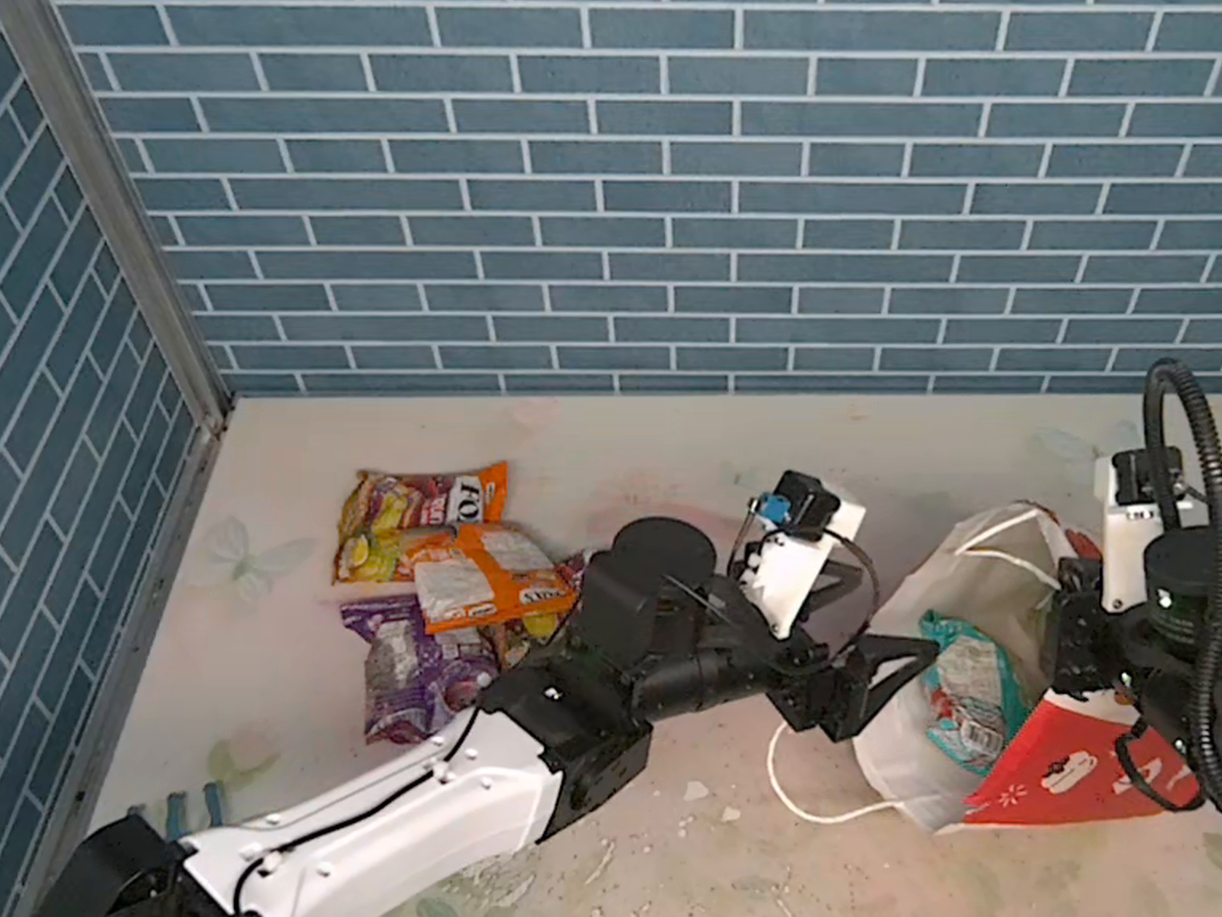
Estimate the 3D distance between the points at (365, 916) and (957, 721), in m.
0.476
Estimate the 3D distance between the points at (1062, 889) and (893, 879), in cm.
13.0
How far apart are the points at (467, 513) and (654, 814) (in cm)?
34.2
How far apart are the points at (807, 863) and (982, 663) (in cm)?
20.8
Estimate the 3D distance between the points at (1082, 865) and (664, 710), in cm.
43.1
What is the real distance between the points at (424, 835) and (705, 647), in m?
0.206
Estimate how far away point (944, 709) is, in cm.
87.2
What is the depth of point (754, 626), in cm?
69.9
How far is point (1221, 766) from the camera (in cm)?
55.5
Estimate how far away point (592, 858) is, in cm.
92.4
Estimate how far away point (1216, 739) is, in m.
0.547
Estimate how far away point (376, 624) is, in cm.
100.7
